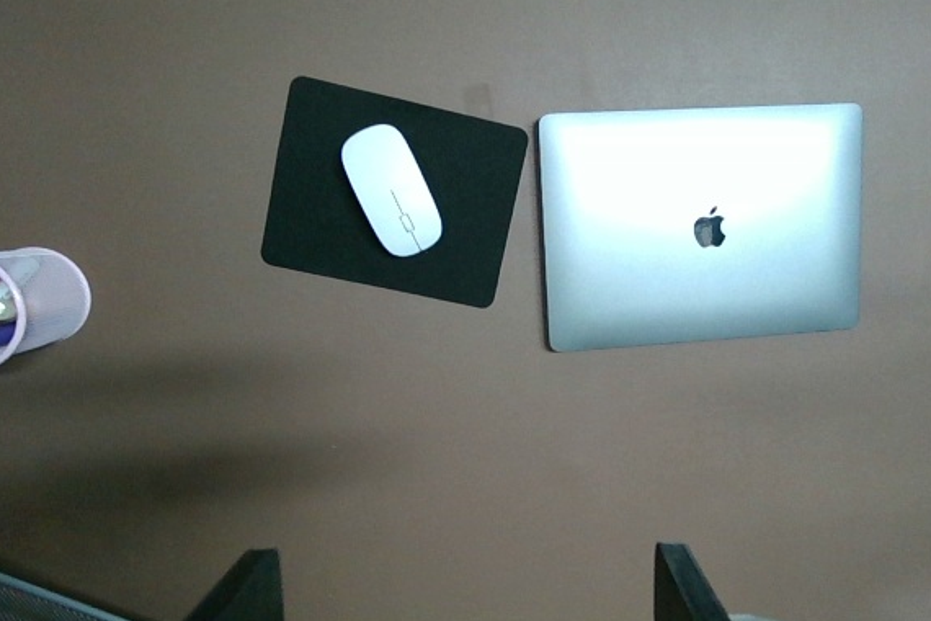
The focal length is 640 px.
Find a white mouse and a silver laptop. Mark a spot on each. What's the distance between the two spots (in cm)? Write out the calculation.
White mouse: at (384, 175), depth ≈ 52.9 cm
Silver laptop: at (699, 224), depth ≈ 57.5 cm
Difference in the image plane ≈ 27.9 cm
Depth difference = 57.5 - 52.9 = 4.6 cm
Straight-line distance = √(difference in the image plane² + depth difference²) = √(27.9² + 4.6²) = 28.3 cm
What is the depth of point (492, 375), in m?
0.585
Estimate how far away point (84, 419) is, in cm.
55.3
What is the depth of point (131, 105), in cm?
52.0
